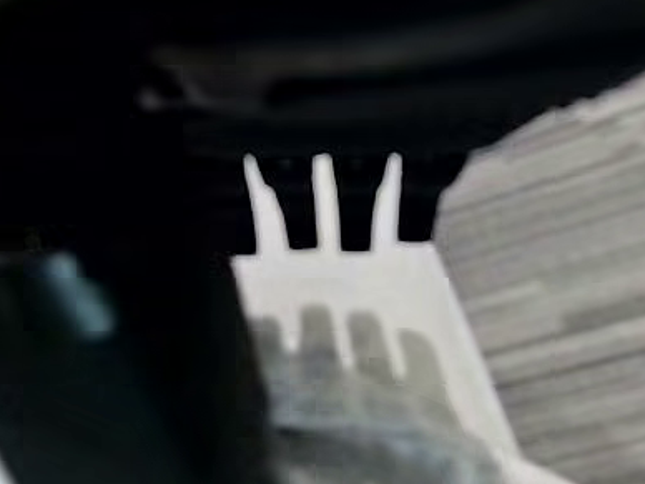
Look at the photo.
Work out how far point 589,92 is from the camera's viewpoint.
about 66 mm
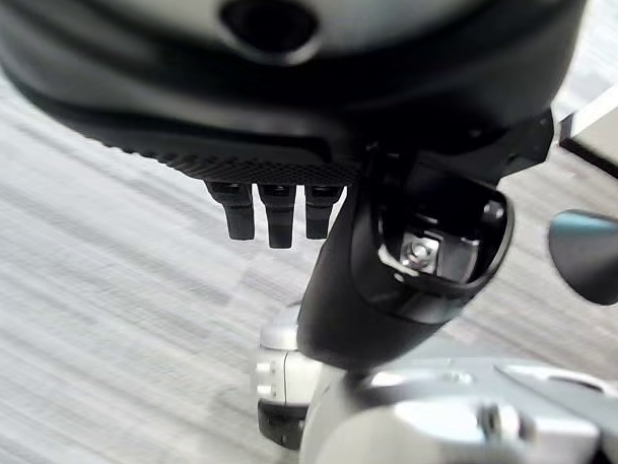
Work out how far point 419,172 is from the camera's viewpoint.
about 70 mm
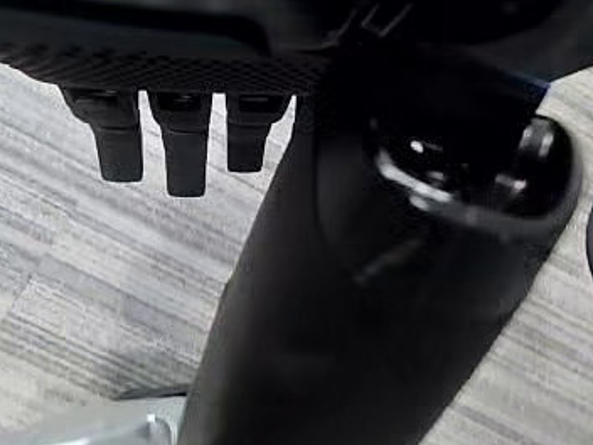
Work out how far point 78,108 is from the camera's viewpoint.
about 108 mm
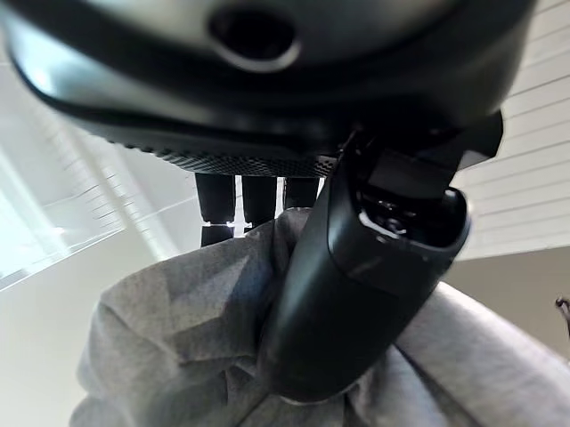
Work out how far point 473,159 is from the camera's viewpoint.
about 65 mm
